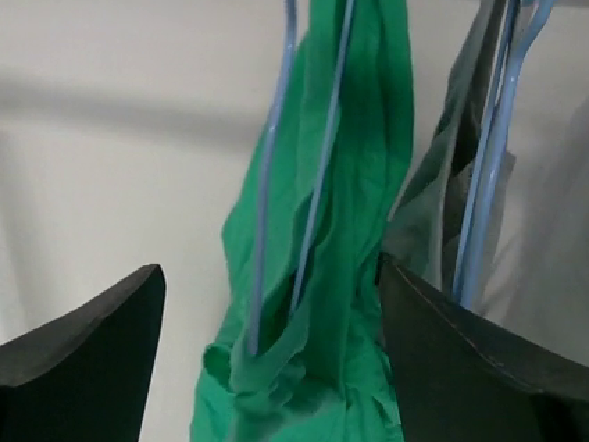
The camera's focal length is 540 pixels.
In camera coordinates, point (x=89, y=375) has a depth of 92 millimetres.
The distance between the camera and point (x=40, y=154) comes out to 656 millimetres.
The range from the camera to point (x=193, y=285) is 588 millimetres.
The distance from point (x=193, y=285) to point (x=40, y=154) is 263 millimetres.
In terms of distance to the camera, between point (x=361, y=360) and point (x=457, y=398) the larger belongs to point (x=361, y=360).
The estimated depth of point (x=371, y=310) from the camera is 468 millimetres.
